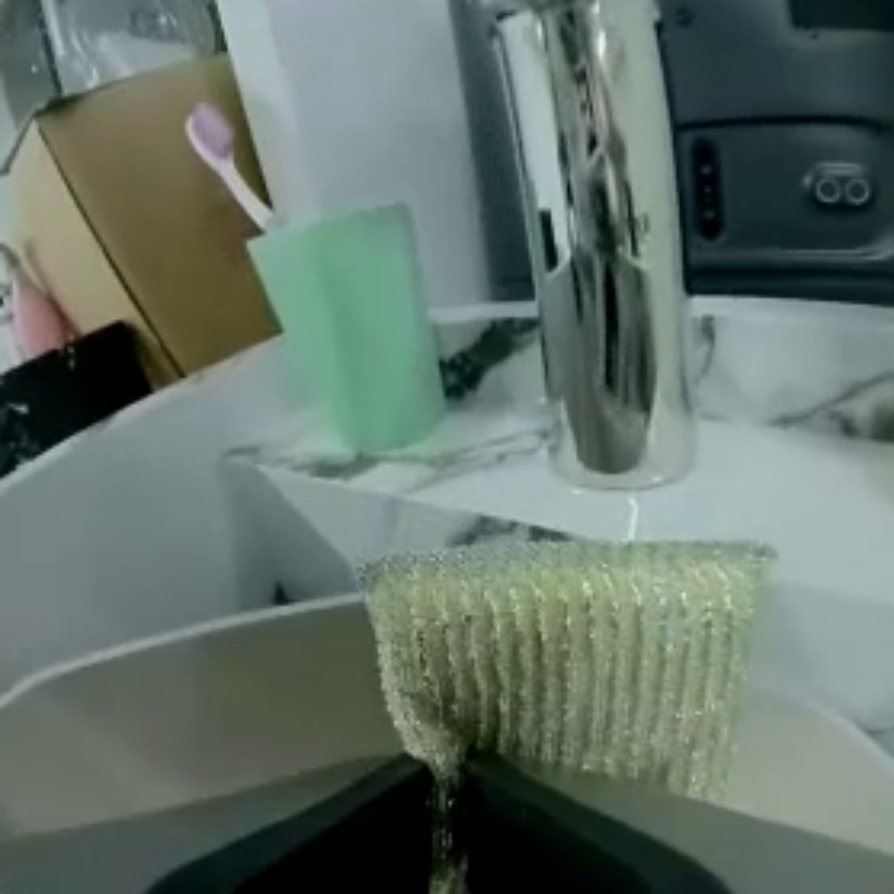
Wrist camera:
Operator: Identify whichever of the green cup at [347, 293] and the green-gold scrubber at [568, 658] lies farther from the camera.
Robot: The green cup is more distant.
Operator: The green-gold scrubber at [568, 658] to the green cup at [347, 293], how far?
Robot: Looks like 0.148 metres.
